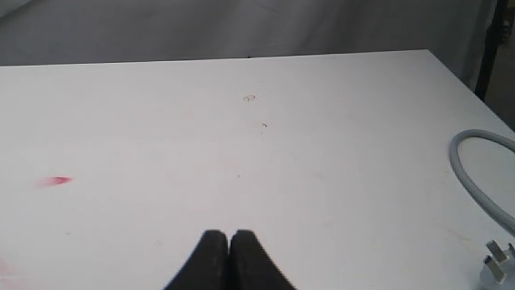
the white plug at (499, 271) offset from gripper (L/R) (centimeters; positive means right) = 18
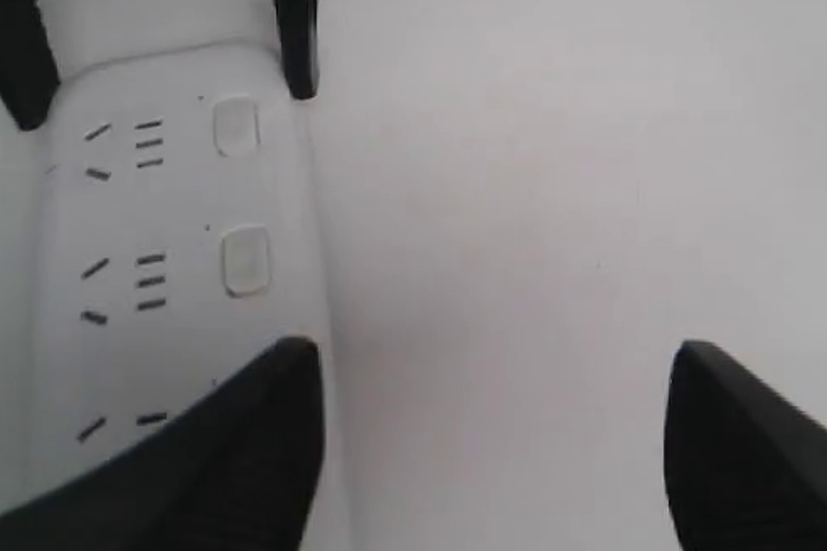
the strip at (152, 260) offset from gripper (L/R) (centimeters; count right as positive) = -9
